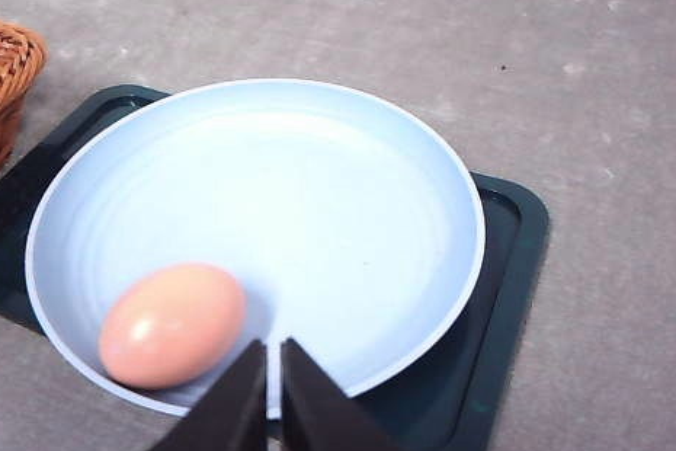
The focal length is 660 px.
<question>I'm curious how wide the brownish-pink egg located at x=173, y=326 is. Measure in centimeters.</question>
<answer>6.0 centimeters</answer>
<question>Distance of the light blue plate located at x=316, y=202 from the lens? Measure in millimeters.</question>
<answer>The depth is 323 millimeters.</answer>
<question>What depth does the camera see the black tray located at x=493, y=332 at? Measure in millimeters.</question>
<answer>About 269 millimeters.</answer>
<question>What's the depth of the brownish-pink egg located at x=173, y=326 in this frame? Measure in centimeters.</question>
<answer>24.0 centimeters, roughly.</answer>
